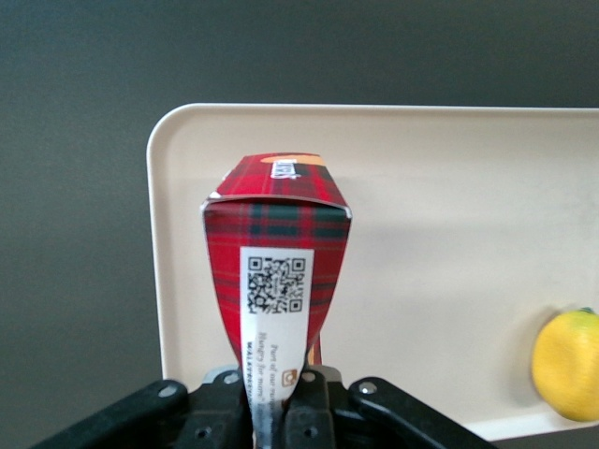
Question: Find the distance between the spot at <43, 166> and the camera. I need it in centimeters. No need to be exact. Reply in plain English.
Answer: Estimated at 23 centimetres.

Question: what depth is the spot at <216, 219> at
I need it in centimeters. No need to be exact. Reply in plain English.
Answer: Somewhere near 9 centimetres.

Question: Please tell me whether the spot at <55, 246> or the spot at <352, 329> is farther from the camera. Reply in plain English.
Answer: The spot at <352, 329>.

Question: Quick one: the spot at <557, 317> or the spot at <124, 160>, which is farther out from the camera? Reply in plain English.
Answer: My answer is the spot at <557, 317>.

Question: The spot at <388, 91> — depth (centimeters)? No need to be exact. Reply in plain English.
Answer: I'd estimate 26 centimetres.

